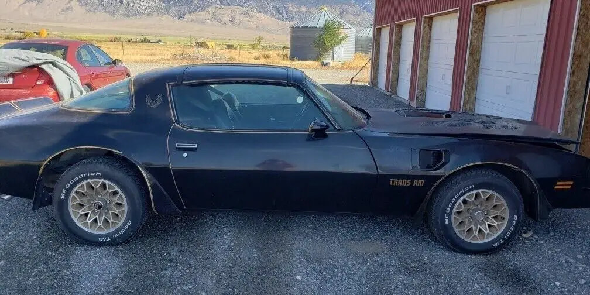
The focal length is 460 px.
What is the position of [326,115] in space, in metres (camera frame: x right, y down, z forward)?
(0.24, -0.25, 3.57)

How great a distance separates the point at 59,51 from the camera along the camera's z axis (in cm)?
827

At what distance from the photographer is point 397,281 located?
3.16m

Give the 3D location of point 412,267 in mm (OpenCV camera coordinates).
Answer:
(866, 883, 3375)

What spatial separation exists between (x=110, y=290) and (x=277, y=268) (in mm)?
1133

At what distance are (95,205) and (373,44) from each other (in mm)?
15405

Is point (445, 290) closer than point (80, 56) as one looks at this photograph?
Yes

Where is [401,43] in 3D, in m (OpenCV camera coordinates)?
(3.34, -3.27, 14.40)

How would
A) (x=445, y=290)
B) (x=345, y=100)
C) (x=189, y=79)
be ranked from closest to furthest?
1. (x=445, y=290)
2. (x=189, y=79)
3. (x=345, y=100)

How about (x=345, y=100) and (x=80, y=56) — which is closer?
(x=345, y=100)

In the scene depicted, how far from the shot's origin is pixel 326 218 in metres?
4.27

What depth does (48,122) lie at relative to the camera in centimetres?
357

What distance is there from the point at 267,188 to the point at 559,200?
2.30m

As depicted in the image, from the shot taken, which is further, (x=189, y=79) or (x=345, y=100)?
(x=345, y=100)

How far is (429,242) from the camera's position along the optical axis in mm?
3779

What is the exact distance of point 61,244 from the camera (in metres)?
3.61

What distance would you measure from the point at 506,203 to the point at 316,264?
150 cm

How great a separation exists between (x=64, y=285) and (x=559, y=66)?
240 inches

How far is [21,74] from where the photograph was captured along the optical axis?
22.9 ft

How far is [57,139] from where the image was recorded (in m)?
3.51

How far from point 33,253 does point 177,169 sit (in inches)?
49.7

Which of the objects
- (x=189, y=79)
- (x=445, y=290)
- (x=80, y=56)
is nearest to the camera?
(x=445, y=290)

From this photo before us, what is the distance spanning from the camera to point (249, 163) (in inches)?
136
